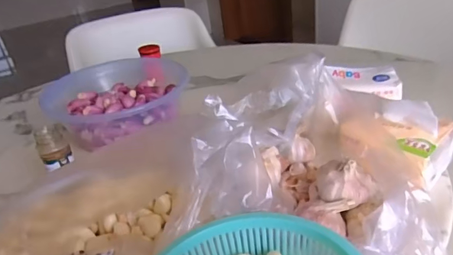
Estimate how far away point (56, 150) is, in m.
0.514
